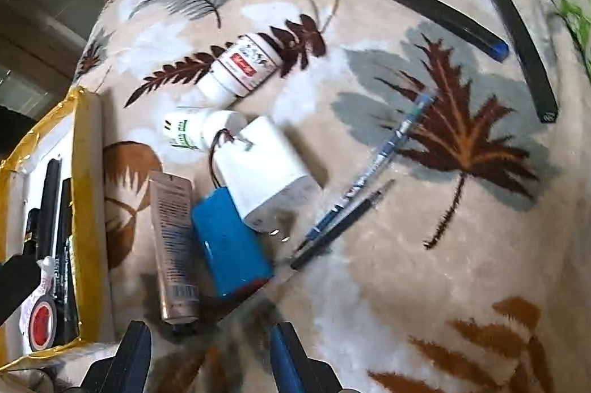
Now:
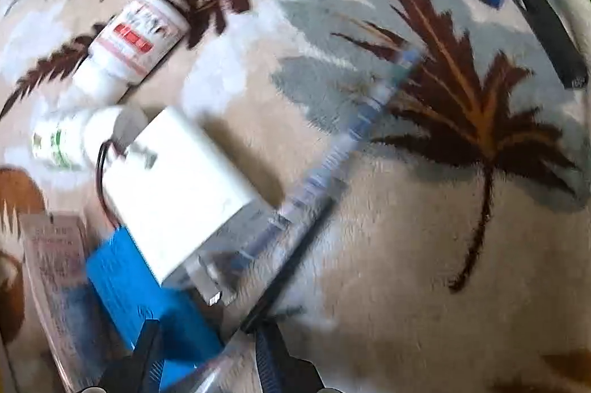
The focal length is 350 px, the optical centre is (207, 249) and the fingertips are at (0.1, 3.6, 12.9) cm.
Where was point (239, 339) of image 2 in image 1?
[285, 268]
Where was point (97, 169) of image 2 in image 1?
[210, 149]
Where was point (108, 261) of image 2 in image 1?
[208, 210]
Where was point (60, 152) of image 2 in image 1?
[185, 134]
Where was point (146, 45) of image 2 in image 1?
[251, 71]
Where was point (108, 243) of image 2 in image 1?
[209, 199]
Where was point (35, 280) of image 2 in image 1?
[154, 217]
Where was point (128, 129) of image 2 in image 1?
[234, 126]
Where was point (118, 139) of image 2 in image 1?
[229, 130]
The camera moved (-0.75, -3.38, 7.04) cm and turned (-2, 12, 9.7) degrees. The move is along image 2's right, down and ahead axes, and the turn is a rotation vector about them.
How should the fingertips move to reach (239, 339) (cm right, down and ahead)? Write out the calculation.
Same point in image 1: (285, 268)
Lens distortion: small
Corrected for the turn = (285, 268) rotated by (2, -12, -9.7) degrees = (212, 249)
Parallax in y = 249 - 339 = -90 px
Pixels from centre = 249 - 249 = 0 px
Depth = (focal length × move down - pixels from centre × move ahead) / parallax = (350 × (-3.38) - 0 × 7.04) / (-90) = (-1183 - 0) / (-90) = -1183 / (-90) = 13.1 cm
Right of the camera = (x - centre x) × depth / focal length = (239 - 207) × 13.1 / 350 = 1.2 cm
Down from the camera = (y - centre y) × depth / focal length = (339 - 249) × 13.1 / 350 = 3.4 cm
Offset = (right, down, depth) - fingertips = (1.2, 3.4, 13.1) - (0.1, 3.6, 12.9) = (1.1, -0.2, 0.2) cm
If I closed now, would that point be between the fingertips? yes
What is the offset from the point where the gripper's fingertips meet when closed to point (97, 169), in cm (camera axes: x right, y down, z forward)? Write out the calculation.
Same point in image 1: (210, 149)
Lens distortion: small
Corrected for the turn = (210, 149) rotated by (2, -12, -9.7) degrees = (117, 140)
Parallax in y = 140 - 169 = -29 px
Pixels from centre = 140 - 249 = -109 px
Depth = (focal length × move down - pixels from centre × move ahead) / parallax = (350 × (-3.38) - (-109) × 7.04) / (-29) = (-1183 - (-767.36)) / (-29) = -415.64 / (-29) = 14.3 cm
Right of the camera ≈ -4.7 cm
Down from the camera ≈ -3.4 cm
Offset = (right, down, depth) - fingertips = (-4.7, -3.4, 14.3) - (0.1, 3.6, 12.9) = (-4.8, -7.0, 1.4) cm
If I closed now, would that point be between the fingertips? no
